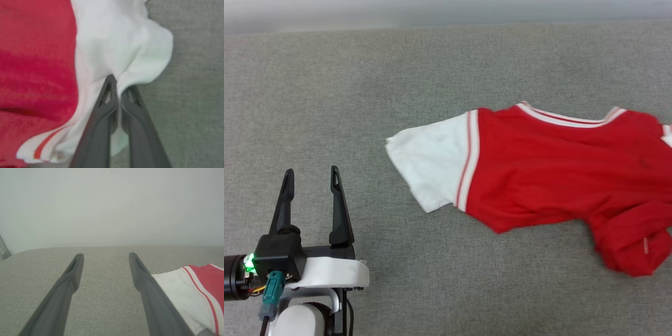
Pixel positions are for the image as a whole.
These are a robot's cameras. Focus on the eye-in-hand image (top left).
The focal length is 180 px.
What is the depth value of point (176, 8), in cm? 13.7 centimeters.
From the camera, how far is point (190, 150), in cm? 12.6 centimeters.
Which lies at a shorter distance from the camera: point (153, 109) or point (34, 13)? Point (153, 109).
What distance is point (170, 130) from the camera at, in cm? 13.0 centimeters.
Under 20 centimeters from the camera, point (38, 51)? Yep.
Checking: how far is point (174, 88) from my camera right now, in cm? 13.2 centimeters.
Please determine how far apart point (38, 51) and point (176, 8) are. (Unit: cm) 11.0 centimeters.
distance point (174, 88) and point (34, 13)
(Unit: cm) 13.5 centimeters.
